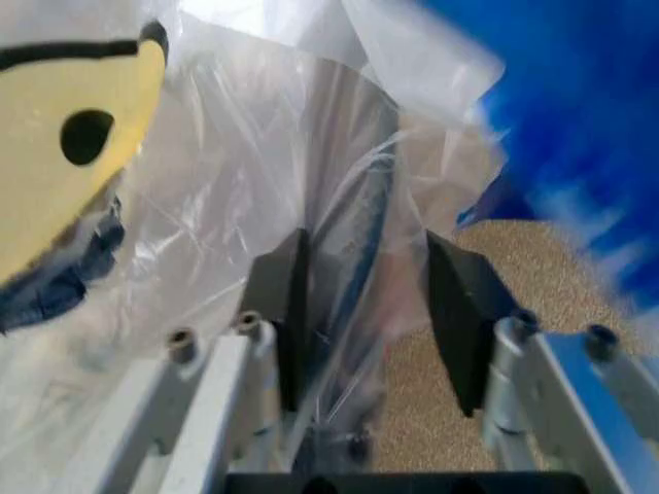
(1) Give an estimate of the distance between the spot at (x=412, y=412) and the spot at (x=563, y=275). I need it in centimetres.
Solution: about 17.7 cm
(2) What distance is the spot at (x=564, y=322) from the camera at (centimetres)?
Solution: about 31.0 cm
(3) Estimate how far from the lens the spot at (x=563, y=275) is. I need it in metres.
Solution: about 0.319 m
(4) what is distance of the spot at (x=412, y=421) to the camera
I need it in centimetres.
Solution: about 30.4 cm
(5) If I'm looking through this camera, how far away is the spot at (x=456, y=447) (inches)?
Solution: about 11.4 in
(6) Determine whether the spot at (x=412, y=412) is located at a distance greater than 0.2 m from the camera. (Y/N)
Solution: Y
